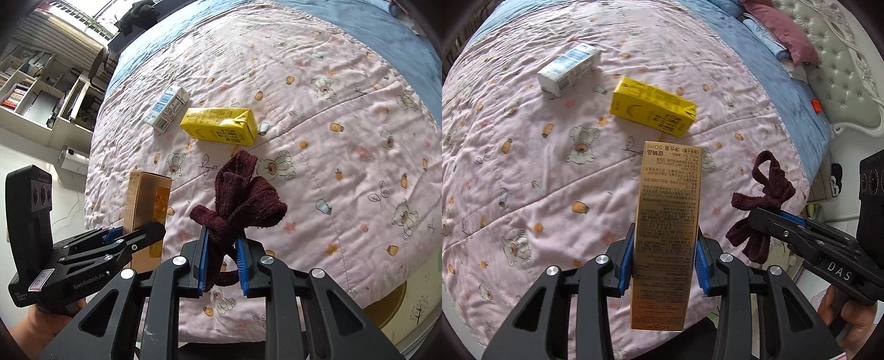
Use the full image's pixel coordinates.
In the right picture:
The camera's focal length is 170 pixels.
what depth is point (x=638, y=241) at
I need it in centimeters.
About 9.2 centimeters from the camera.

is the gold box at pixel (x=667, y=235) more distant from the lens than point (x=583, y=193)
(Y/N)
N

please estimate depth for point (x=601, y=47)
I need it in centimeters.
Looks like 25.8 centimeters.

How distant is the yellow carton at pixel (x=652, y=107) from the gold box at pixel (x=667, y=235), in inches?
It comes to 7.1 inches.

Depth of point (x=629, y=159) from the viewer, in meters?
Maybe 0.232 meters.

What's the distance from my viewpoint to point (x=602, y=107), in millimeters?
232 millimeters, roughly.

